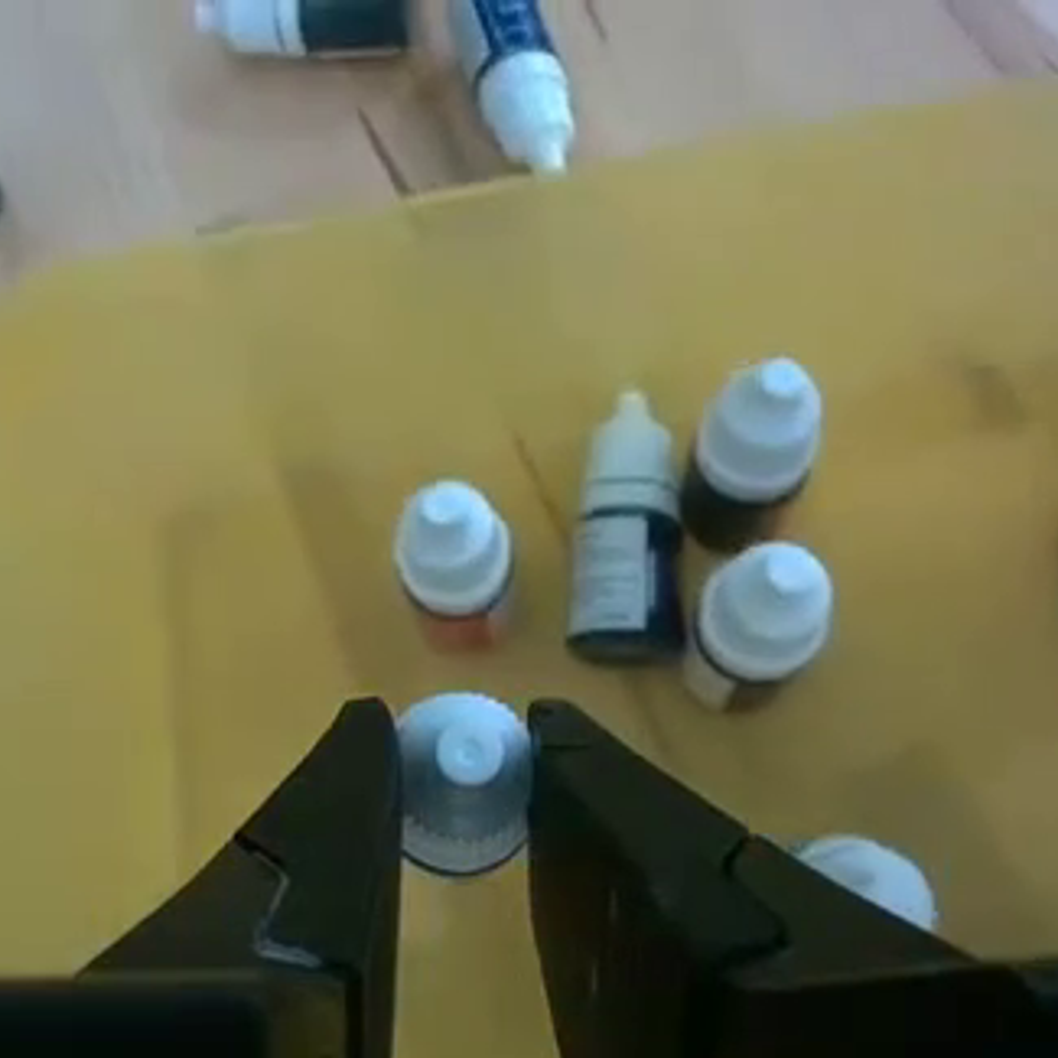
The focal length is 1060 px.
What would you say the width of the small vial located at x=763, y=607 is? approximately 0.7 inches
